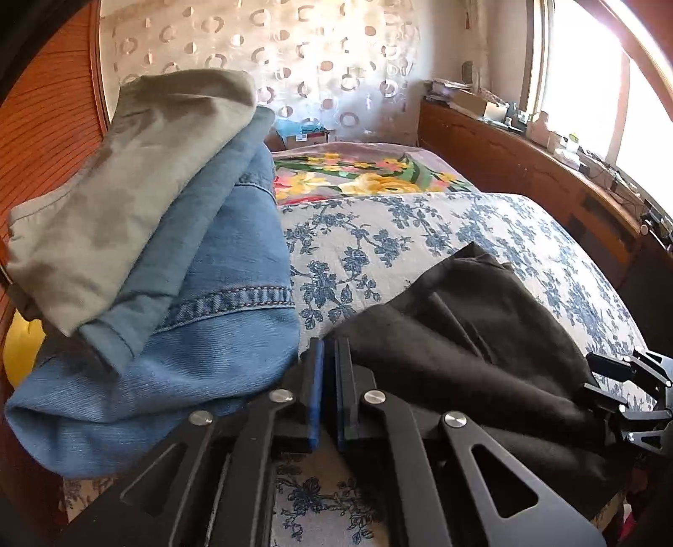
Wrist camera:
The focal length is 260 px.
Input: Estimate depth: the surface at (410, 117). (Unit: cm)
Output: 176.4 centimetres.
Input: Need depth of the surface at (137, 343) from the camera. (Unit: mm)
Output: 75 millimetres.
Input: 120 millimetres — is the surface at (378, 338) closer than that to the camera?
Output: No.
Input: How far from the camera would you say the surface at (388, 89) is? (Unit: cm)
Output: 156.3 centimetres.
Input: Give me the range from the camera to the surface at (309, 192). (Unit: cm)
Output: 89.8 centimetres.
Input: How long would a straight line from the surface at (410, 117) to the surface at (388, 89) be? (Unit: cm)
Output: 31.6 centimetres.
